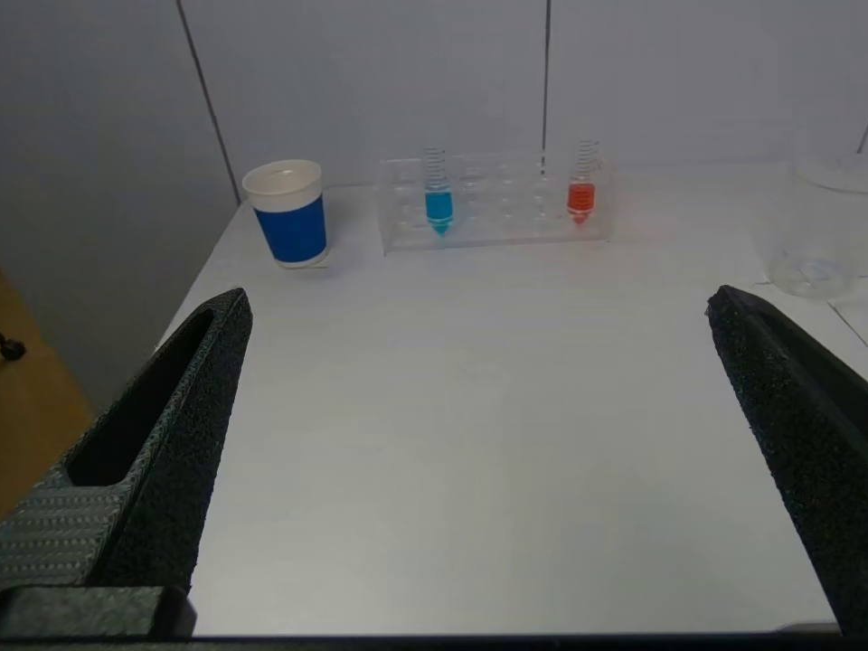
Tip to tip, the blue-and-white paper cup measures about 0.111 metres.
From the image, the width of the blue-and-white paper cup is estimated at 0.063 metres.
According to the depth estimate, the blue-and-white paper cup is 0.595 metres from the camera.
